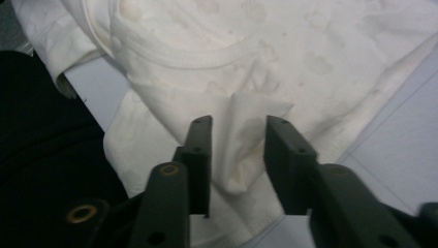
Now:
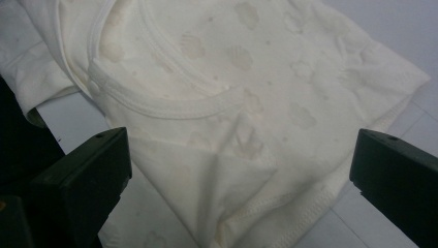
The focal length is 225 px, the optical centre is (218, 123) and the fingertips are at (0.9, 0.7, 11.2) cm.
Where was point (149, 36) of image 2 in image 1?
out of view
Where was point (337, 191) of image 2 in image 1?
[356, 134]
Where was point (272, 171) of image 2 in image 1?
[288, 106]
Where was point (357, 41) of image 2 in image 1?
out of view
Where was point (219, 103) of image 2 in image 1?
[234, 51]
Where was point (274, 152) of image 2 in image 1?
[290, 95]
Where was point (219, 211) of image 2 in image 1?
[236, 146]
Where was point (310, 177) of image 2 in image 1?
[328, 116]
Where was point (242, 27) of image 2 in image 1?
out of view
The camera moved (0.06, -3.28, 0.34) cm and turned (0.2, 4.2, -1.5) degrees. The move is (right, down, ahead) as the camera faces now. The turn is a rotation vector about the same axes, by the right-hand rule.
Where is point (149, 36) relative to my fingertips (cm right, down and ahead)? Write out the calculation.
Match in image 1: out of view, so can't triangulate
Depth by eye ≈ 16.3 cm
Right of the camera = (x - centre x) · depth / focal length = (149 - 218) · 16.3 / 225 = -5.0 cm
Down from the camera = (y - centre y) · depth / focal length = (36 - 123) · 16.3 / 225 = -6.3 cm
Offset = (right, down, depth) - fingertips = (-5.0, -6.3, 16.3) - (0.9, 0.7, 11.2) = (-5.9, -7.0, 5.1) cm
Between the fingers? no
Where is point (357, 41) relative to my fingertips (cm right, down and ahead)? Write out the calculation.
Match in image 1: out of view, so can't triangulate
Depth by eye ≈ 16.2 cm
Right of the camera = (x - centre x) · depth / focal length = (357 - 218) · 16.2 / 225 = 10.0 cm
Down from the camera = (y - centre y) · depth / focal length = (41 - 123) · 16.2 / 225 = -5.9 cm
Offset = (right, down, depth) - fingertips = (10.0, -5.9, 16.2) - (0.9, 0.7, 11.2) = (9.1, -6.6, 5.0) cm
Between the fingers? no
